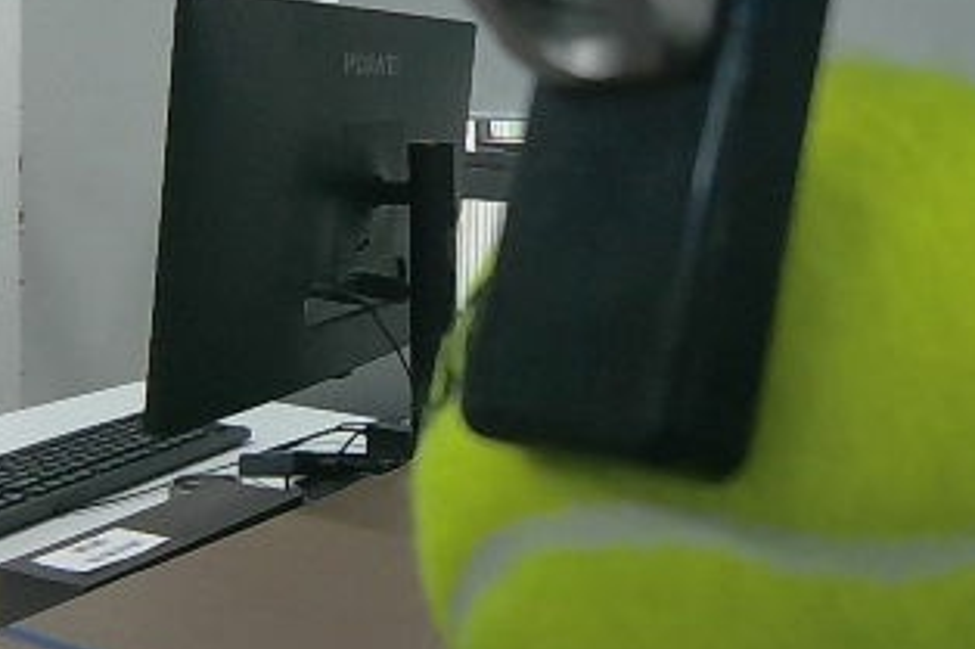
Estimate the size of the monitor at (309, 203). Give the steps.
Physical size ~ 30.7 cm
Edge pixels: (295, 388), (326, 4)
Size in pixels = sqrt((326 - 295)**2 + (388 - 4)**2) = 385 px
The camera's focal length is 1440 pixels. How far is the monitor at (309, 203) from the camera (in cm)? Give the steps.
Depth = focal length * physical size / size in pixels = 1440 * 30.7 / 385 = 114.8 cm
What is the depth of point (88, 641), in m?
0.730
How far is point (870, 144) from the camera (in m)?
0.100
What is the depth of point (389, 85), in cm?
126.6
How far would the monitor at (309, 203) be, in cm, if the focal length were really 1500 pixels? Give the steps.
Depth = focal length * physical size / size in pixels = 1500 * 30.7 / 385 = 119.6 cm
